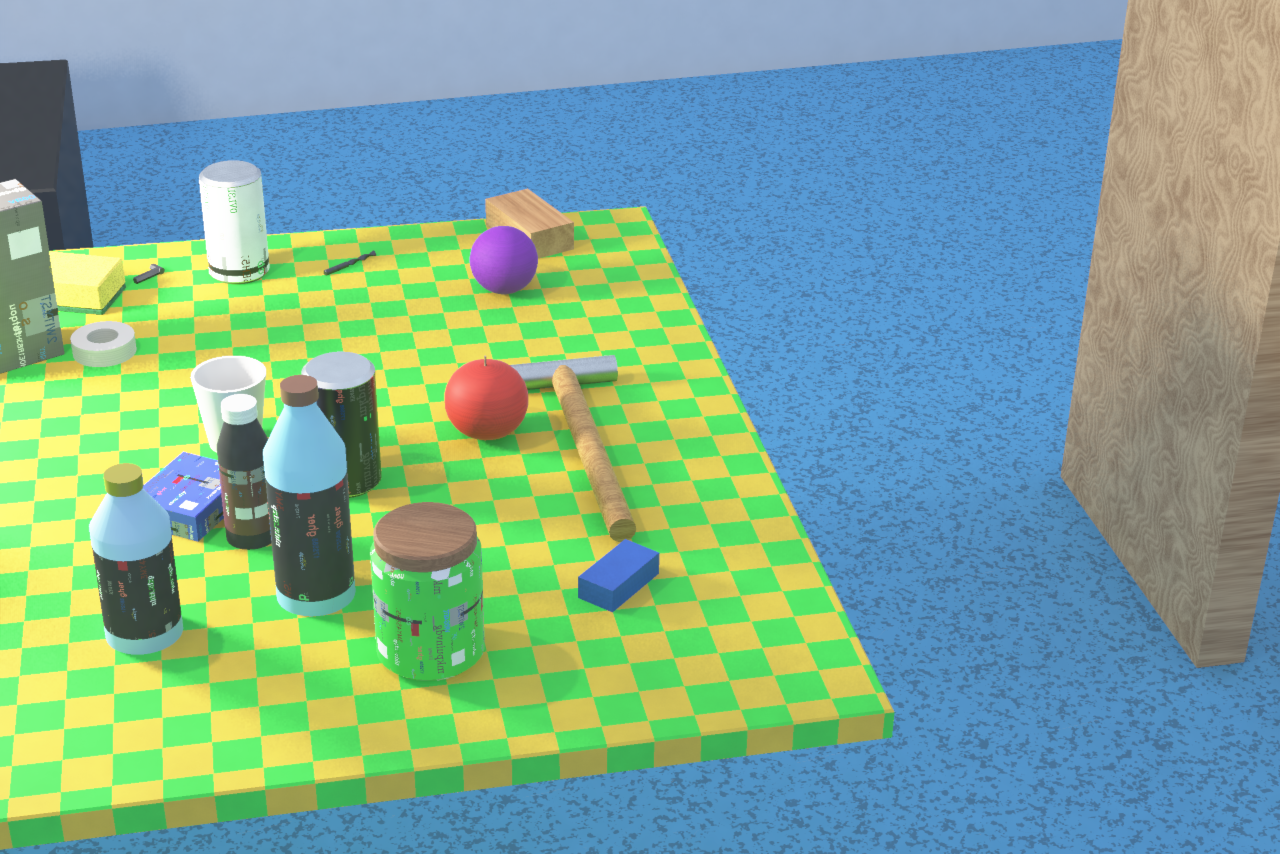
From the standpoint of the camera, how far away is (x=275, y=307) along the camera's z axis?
219.8 centimetres

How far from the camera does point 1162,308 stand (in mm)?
3010

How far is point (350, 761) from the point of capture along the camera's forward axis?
1.564m

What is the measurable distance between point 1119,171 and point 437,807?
55.04 inches

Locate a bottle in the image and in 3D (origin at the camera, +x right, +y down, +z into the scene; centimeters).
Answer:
[135, 565], at (-40.2, 11.0, 163.0)

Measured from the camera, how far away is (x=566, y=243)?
2319mm

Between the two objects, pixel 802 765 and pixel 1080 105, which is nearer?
pixel 802 765

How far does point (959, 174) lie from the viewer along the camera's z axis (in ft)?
14.883

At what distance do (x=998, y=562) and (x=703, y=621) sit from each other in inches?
63.24

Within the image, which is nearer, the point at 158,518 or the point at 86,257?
the point at 158,518

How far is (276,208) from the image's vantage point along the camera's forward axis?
14.225ft

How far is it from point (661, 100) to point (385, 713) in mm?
3431

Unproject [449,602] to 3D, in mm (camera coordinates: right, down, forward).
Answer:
(-150, 138, 1608)

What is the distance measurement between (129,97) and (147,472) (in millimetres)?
2957

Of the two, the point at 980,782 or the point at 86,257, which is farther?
the point at 980,782

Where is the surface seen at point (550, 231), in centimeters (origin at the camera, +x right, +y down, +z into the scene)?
(-10.1, -22.0, 230.0)

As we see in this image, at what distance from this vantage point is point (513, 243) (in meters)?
2.189

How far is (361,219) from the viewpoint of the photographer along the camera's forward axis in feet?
14.092
